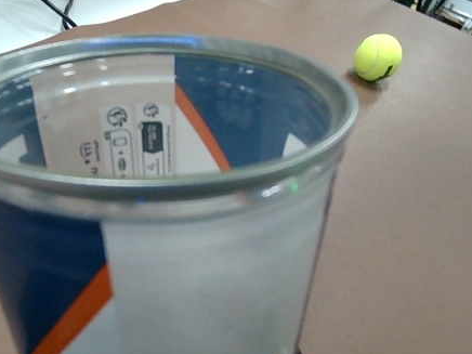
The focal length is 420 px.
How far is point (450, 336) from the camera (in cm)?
35.0
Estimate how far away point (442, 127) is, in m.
0.600
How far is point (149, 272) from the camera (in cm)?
8.2
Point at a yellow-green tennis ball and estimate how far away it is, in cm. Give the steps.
Pixel: (380, 53)
Edges: (378, 34), (378, 79)
Size in pixels = 79 − 34 = 45 px
Actual size ≈ 6.6 cm
Distance = focal length × actual size / size in pixels = 420 × 6.6 / 45 = 61.6 cm
